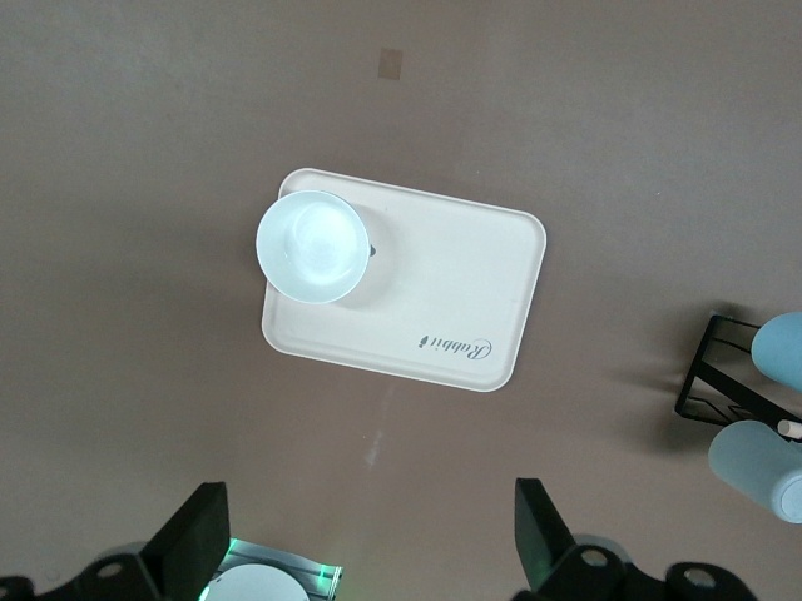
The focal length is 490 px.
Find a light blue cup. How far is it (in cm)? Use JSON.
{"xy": [778, 341], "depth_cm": 46.7}
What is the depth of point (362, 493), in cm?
64.0
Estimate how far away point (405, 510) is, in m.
0.644
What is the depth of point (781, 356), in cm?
46.3
